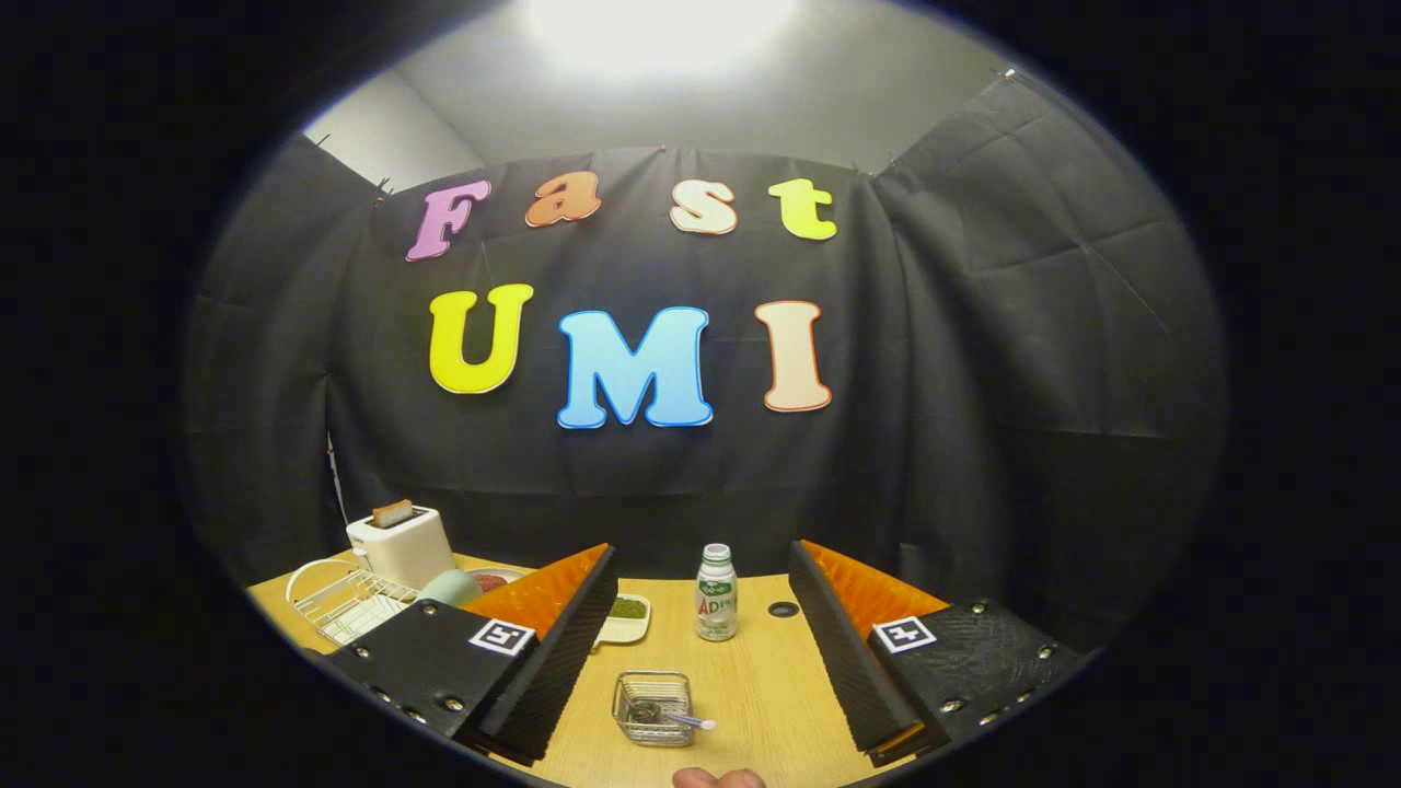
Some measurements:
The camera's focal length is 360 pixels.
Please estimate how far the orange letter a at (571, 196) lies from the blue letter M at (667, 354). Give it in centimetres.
Around 59.3 cm, point to point.
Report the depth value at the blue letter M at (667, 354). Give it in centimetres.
77.9 cm.
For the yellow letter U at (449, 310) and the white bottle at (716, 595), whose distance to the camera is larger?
That's the yellow letter U.
